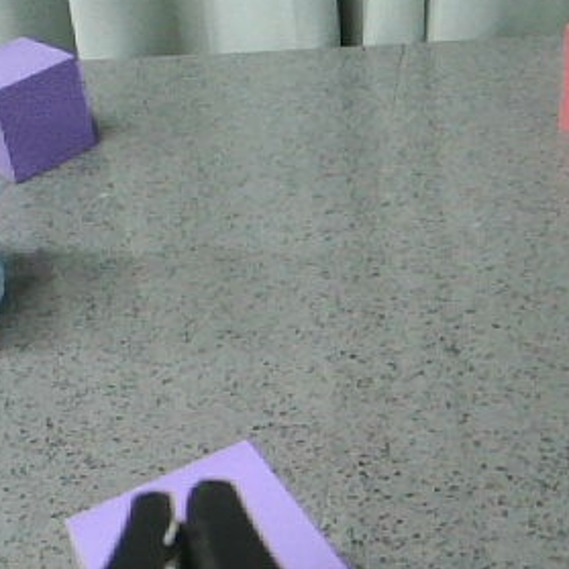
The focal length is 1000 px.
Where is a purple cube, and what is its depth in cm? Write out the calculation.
Pixel: (25, 86)
Endpoints: (3, 46), (58, 164)
Size in the image = √((58 - 3)² + (164 - 46)²) = 130 px
Real size ≈ 7.9 cm
Depth = focal length · real size / size in the image = 1000 · 7.9 / 130 = 60.8 cm
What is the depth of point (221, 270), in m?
0.493
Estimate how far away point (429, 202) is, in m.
0.514
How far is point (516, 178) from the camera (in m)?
0.521
